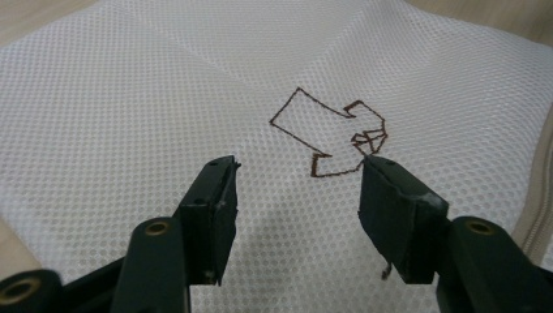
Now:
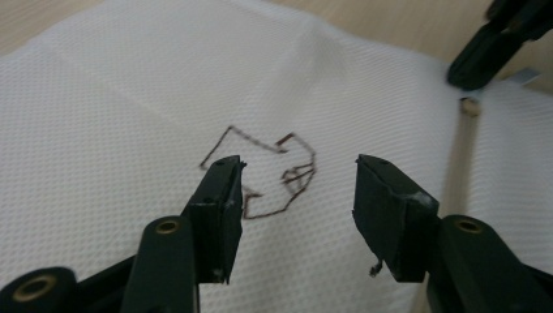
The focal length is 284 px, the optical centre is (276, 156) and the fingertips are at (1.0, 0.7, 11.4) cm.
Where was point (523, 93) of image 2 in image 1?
out of view
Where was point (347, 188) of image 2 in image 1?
[424, 151]
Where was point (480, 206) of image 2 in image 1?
out of view
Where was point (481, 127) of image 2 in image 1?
out of view
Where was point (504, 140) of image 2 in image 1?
out of view
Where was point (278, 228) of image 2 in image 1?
[350, 187]
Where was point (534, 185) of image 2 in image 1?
out of view
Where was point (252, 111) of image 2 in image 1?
[320, 75]
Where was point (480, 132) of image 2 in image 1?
out of view
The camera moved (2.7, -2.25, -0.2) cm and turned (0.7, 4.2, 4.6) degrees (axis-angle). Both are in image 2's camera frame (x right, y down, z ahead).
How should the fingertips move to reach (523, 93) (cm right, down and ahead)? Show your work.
In image 1: out of view, so can't triangulate
Depth ≈ 19.3 cm
Right of the camera ≈ 17.0 cm
Down from the camera ≈ -4.4 cm
Offset = (right, down, depth) - fingertips = (17.0, -4.4, 19.3) - (1.0, 0.7, 11.4) = (16.0, -5.1, 7.9) cm
Is that point where the fingertips would close? no
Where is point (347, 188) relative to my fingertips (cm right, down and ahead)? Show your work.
In image 1: (424, 151)
Lens distortion: small
With the camera's turn undone = (424, 151) rotated by (-0.7, -4.2, -4.6) degrees = (398, 144)
Parallax in x = 398 - 347 = 51 px
Pixels from centre = 398 - 276 = 122 px
Depth = (focal length · move right - pixels from centre · move ahead) / parallax = (284 · 2.7 - 122 · (-0.2)) / 51 = (766.8 - (-24.4)) / 51 = 791.2 / 51 = 15.5 cm
Right of the camera = (x - centre x) · depth / focal length = (347 - 276) · 15.5 / 284 = 3.9 cm
Down from the camera = (y - centre y) · depth / focal length = (188 - 156) · 15.5 / 284 = 1.7 cm
Offset = (right, down, depth) - fingertips = (3.9, 1.7, 15.5) - (1.0, 0.7, 11.4) = (2.9, 1.0, 4.1) cm
Is that point where the fingertips would close? no
